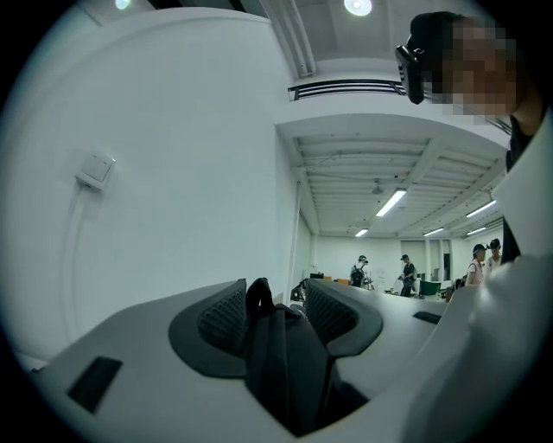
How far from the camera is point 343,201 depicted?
304.5 cm

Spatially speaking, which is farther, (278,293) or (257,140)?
(278,293)

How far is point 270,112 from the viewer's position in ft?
3.658

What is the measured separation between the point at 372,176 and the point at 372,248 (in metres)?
3.832

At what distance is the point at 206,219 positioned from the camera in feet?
1.760

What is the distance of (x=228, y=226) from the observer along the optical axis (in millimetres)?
675

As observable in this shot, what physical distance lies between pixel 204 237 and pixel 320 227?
16.912 feet

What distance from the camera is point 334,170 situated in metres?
2.110

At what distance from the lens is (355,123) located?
100.2 cm

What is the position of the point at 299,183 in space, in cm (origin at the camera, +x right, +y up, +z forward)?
(38.6, 66.1, 226.2)

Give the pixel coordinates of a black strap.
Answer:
(282, 364)

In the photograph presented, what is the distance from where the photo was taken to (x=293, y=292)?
2.998 metres

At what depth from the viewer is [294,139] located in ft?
4.895

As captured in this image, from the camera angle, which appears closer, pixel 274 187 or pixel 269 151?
pixel 269 151

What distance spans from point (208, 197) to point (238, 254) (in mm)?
385

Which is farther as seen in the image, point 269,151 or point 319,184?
point 319,184

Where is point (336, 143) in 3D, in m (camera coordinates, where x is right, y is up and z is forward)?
(0.808, 1.069, 1.556)

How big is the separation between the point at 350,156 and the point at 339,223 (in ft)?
11.043
